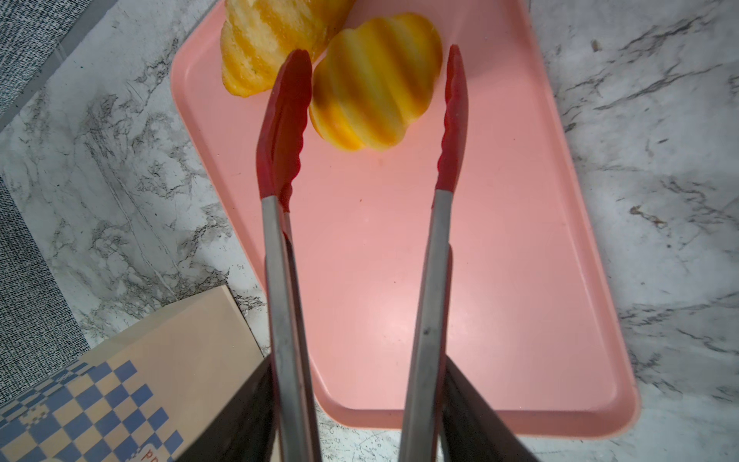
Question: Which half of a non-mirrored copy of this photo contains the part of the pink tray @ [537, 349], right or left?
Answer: right

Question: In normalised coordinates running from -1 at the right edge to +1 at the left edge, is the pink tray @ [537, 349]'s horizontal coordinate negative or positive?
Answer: negative

